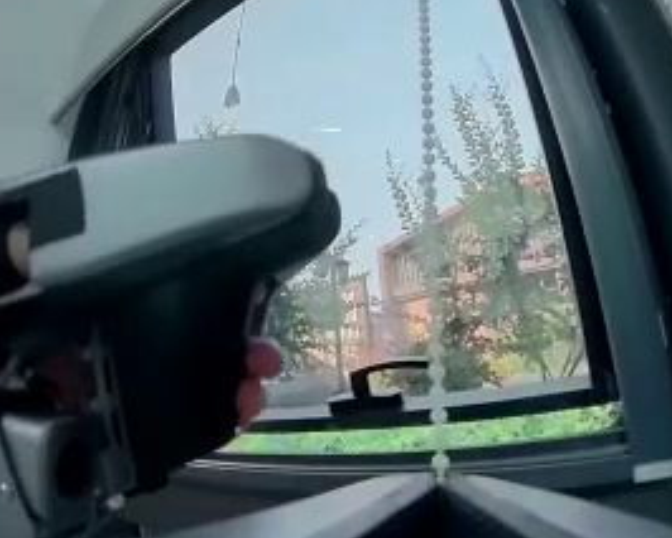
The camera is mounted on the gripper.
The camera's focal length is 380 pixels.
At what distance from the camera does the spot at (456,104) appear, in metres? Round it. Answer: 0.45 m.
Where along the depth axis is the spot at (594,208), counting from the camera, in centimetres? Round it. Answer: 19 cm.
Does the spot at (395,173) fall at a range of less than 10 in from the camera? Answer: No.
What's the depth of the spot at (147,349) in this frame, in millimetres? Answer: 133 mm.
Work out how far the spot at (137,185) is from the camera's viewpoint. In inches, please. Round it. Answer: 4 in.
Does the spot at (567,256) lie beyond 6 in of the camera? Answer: Yes.
